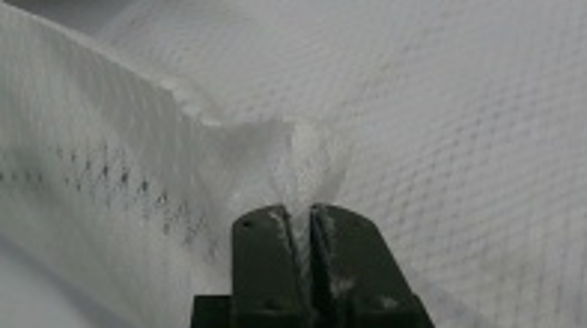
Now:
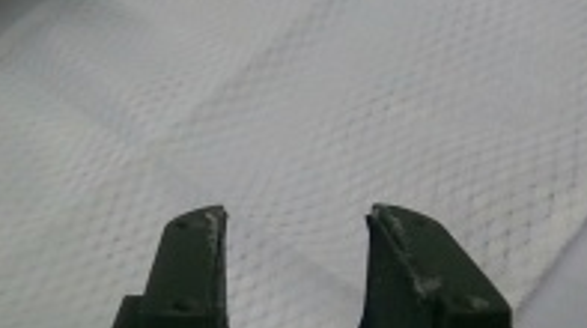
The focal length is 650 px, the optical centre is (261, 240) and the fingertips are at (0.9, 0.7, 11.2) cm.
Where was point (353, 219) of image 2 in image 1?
[481, 238]
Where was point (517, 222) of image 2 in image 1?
out of view
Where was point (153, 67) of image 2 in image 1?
[260, 68]
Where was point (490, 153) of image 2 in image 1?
out of view
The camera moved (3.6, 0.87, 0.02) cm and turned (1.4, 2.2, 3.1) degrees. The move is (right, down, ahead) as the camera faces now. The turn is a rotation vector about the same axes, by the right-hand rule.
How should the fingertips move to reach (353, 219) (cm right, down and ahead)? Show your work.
In image 1: (481, 238)
Lens distortion: small
Corrected for the turn = (481, 238) rotated by (-1.4, -2.2, -3.1) degrees = (454, 243)
Shift in x = 454 - 353 = 101 px
Pixels from centre = 454 - 261 = 193 px
Depth = (focal length * move right - pixels from centre * move ahead) / shift = (650 * 3.6 - 193 * 0.02) / 101 = (2340 - 3.86) / 101 = 2336.14 / 101 = 23.1 cm
Right of the camera = (x - centre x) * depth / focal length = (353 - 261) * 23.1 / 650 = 3.3 cm
Down from the camera = (y - centre y) * depth / focal length = (219 - 240) * 23.1 / 650 = -0.7 cm
Offset = (right, down, depth) - fingertips = (3.3, -0.7, 23.1) - (0.9, 0.7, 11.2) = (2.4, -1.4, 11.9) cm
Is that point where the fingertips would close? no
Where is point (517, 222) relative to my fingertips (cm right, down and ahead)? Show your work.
In image 1: out of view, so can't triangulate
Depth ≈ 21.7 cm
Right of the camera = (x - centre x) * depth / focal length = (517 - 261) * 21.7 / 650 = 8.5 cm
Down from the camera = (y - centre y) * depth / focal length = (222 - 240) * 21.7 / 650 = -0.6 cm
Offset = (right, down, depth) - fingertips = (8.5, -0.6, 21.7) - (0.9, 0.7, 11.2) = (7.6, -1.3, 10.5) cm
Is that point where the fingertips would close? no
